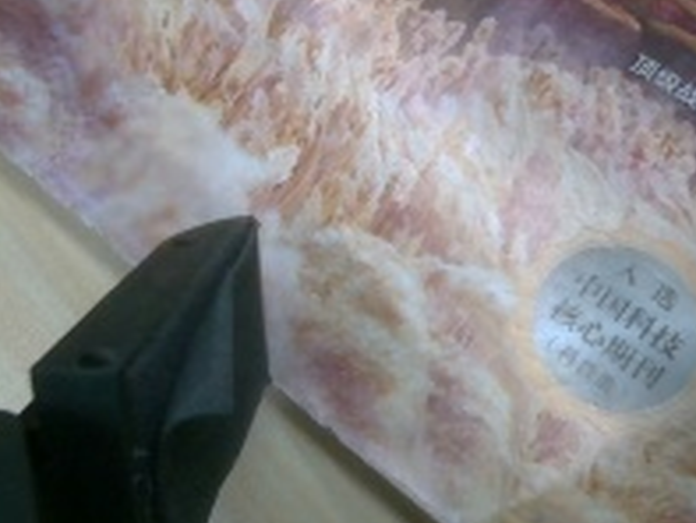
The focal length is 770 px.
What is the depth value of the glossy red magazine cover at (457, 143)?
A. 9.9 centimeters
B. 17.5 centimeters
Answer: A. 9.9 centimeters
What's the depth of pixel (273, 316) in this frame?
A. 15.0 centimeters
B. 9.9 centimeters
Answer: B. 9.9 centimeters
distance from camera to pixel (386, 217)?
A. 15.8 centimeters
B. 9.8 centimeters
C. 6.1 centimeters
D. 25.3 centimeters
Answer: B. 9.8 centimeters
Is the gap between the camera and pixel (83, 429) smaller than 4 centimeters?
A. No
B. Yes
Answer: A. No
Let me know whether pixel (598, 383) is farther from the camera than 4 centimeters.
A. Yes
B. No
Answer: A. Yes
